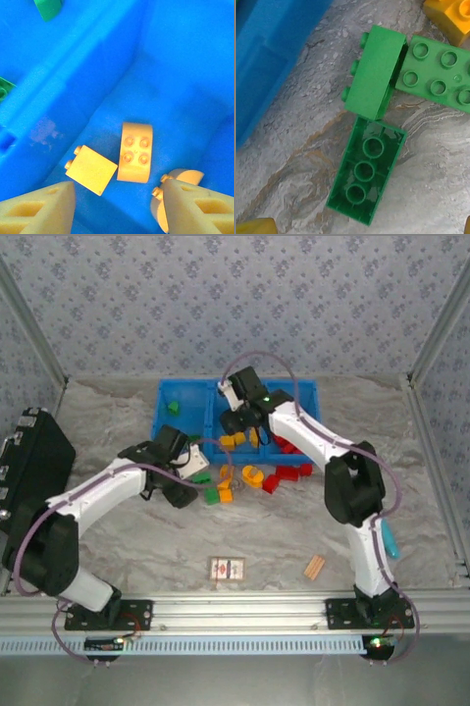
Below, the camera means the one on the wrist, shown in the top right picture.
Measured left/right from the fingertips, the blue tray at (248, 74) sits 6.3 centimeters left.
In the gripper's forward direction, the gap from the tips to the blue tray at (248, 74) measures 5.5 centimeters.
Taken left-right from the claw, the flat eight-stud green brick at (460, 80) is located 5.0 centimeters right.
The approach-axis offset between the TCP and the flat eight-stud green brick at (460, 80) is 6.4 centimeters.
